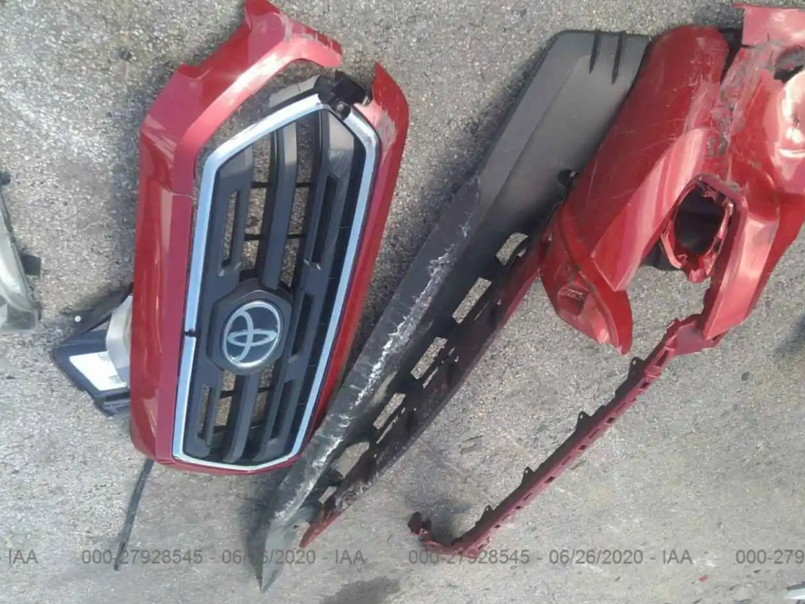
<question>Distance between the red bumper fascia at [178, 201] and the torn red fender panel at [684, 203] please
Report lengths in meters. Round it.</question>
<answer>1.12 meters.</answer>
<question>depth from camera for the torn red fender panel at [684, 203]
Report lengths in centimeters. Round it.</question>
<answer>189 centimeters.</answer>
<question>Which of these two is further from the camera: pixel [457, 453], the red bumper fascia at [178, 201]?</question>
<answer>Pixel [457, 453].</answer>
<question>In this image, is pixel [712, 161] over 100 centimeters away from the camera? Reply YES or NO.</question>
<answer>YES.</answer>
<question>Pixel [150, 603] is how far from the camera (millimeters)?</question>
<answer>2688 millimeters.</answer>
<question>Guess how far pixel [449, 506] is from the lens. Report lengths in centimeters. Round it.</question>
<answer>262 centimeters.</answer>
